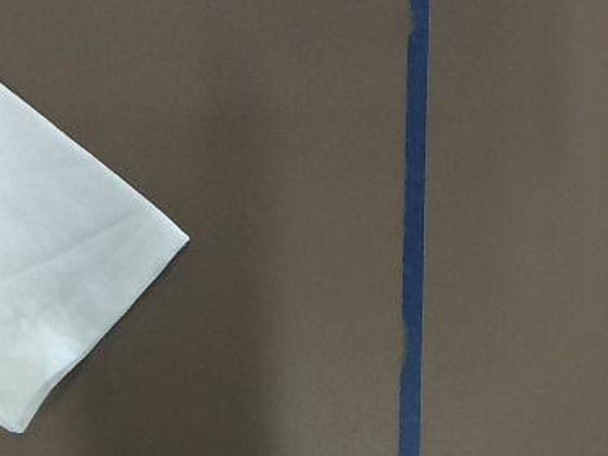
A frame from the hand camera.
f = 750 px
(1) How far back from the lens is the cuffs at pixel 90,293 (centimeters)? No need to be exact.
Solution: 37cm
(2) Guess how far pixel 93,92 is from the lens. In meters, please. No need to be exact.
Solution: 0.36m
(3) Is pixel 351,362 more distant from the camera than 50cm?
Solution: no
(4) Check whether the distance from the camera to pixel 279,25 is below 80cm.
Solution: yes
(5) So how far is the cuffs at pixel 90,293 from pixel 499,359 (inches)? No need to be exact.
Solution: 8in
